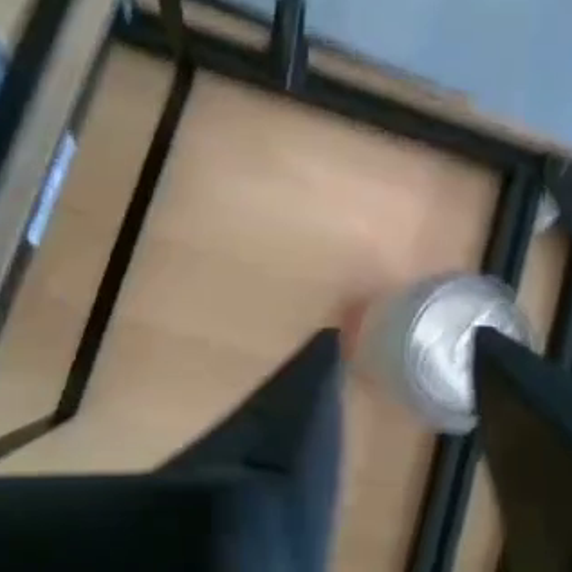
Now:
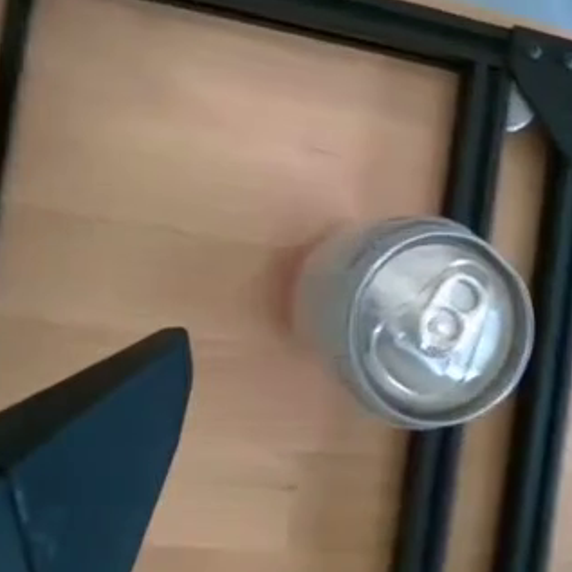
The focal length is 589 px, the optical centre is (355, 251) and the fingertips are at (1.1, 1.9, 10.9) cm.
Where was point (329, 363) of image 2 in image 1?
[385, 373]
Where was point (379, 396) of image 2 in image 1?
[421, 396]
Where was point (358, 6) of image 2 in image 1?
[432, 119]
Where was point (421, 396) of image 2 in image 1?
[453, 402]
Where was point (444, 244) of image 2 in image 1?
[480, 297]
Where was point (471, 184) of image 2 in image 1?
[503, 264]
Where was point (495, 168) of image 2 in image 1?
[524, 253]
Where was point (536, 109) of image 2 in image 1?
[562, 210]
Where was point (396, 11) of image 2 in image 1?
[460, 128]
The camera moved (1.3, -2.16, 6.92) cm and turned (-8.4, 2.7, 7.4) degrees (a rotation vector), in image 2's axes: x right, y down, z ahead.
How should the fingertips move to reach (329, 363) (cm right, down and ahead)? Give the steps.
Same point in image 1: (385, 373)
Lens distortion: small
Corrected for the turn = (385, 373) rotated by (8.4, -2.7, -7.4) degrees = (367, 282)
Parallax in y = 282 - 363 = -81 px
Pixels from centre = 282 - 251 = 31 px
Depth = (focal length · move down - pixels from centre · move ahead) / parallax = (589 · (-2.16) - 31 · 6.92) / (-81) = (-1272.24 - 214.52) / (-81) = -1486.76 / (-81) = 18.4 cm
Right of the camera = (x - centre x) · depth / focal length = (329 - 355) · 18.4 / 589 = -0.8 cm
Down from the camera = (y - centre y) · depth / focal length = (363 - 251) · 18.4 / 589 = 3.5 cm
Offset = (right, down, depth) - fingertips = (-0.8, 3.5, 18.4) - (1.1, 1.9, 10.9) = (-1.9, 1.6, 7.5) cm
If I closed now, would that point be between the fingertips? no
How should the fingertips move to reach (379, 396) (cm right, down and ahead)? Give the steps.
Same point in image 1: (421, 396)
Lens distortion: small
Corrected for the turn = (421, 396) rotated by (8.4, -2.7, -7.4) degrees = (404, 299)
Parallax in y = 299 - 396 = -97 px
Pixels from centre = 299 - 251 = 48 px
Depth = (focal length · move down - pixels from centre · move ahead) / parallax = (589 · (-2.16) - 48 · 6.92) / (-97) = (-1272.24 - 332.16) / (-97) = -1604.4 / (-97) = 16.5 cm
Right of the camera = (x - centre x) · depth / focal length = (379 - 355) · 16.5 / 589 = 0.7 cm
Down from the camera = (y - centre y) · depth / focal length = (396 - 251) · 16.5 / 589 = 4.1 cm
Offset = (right, down, depth) - fingertips = (0.7, 4.1, 16.5) - (1.1, 1.9, 10.9) = (-0.4, 2.2, 5.6) cm
If I closed now, would that point be between the fingertips? no
